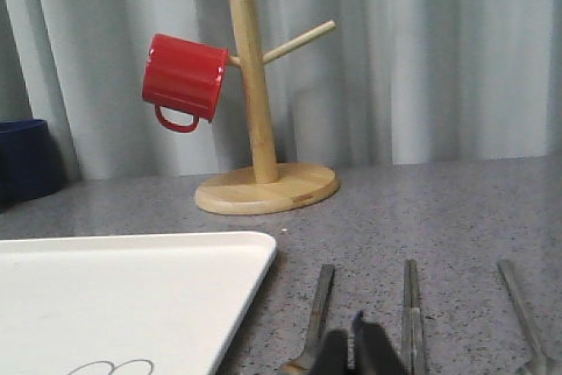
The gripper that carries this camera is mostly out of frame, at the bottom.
**What's the planar correction from the current tool axis to the fork near (292, 372)? Measure in cm. Just the number. Count right and up as positive.**
-2.9, -9.8

**In the direction the gripper is pointing, how far off is the fork near (292, 372)? Measure in cm. Just the number.**
13.4

